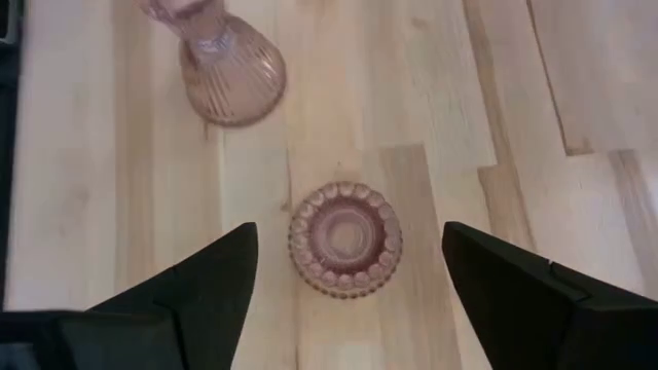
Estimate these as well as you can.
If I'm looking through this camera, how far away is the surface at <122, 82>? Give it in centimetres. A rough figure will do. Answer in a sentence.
It's 23 cm away.
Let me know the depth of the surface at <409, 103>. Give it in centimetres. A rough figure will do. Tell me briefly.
About 22 cm from the camera.
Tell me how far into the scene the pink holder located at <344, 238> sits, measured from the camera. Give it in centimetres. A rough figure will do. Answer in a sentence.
Its depth is about 21 cm.
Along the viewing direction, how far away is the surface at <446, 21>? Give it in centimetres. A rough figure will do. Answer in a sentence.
It's 23 cm away.
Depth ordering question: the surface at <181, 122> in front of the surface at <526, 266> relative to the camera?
no
